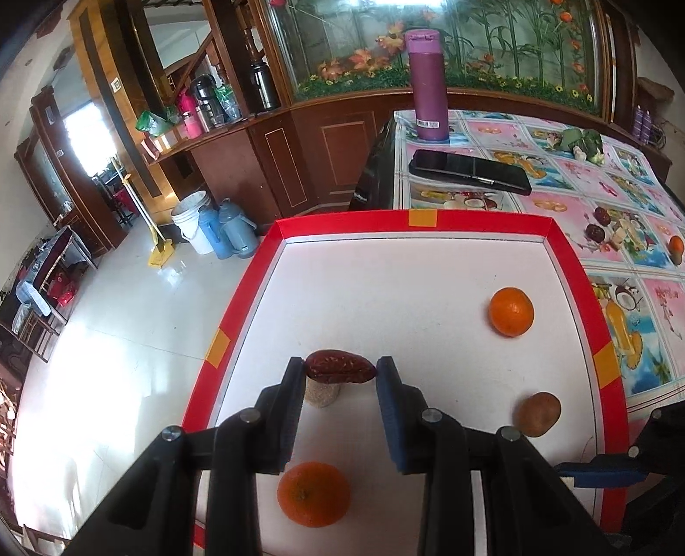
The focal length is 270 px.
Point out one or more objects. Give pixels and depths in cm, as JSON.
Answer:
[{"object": "wrinkly glossy date", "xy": [339, 367], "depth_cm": 11.6}]

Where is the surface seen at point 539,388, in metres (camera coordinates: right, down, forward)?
(0.120, 0.064, 0.119)

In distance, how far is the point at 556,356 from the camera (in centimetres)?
12.9

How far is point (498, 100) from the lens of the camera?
895 millimetres

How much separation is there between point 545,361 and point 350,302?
14.5 centimetres

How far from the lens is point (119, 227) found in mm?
2466

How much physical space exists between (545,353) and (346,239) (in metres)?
0.19

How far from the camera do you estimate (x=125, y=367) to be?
1156 mm

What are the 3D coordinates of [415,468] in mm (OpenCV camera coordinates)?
(22, 55, 62)

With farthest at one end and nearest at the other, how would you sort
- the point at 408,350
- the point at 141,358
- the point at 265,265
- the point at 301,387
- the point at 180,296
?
1. the point at 180,296
2. the point at 141,358
3. the point at 265,265
4. the point at 408,350
5. the point at 301,387

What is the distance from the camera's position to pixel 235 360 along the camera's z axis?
176 mm

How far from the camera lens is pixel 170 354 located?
116.5 cm

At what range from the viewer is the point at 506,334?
0.461 ft

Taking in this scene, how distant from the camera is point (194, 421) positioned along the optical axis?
0.13 meters

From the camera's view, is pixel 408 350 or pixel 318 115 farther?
pixel 318 115

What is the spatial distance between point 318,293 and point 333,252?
0.05 meters

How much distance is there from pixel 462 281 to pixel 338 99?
1.26 meters

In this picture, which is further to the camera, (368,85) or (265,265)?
(368,85)
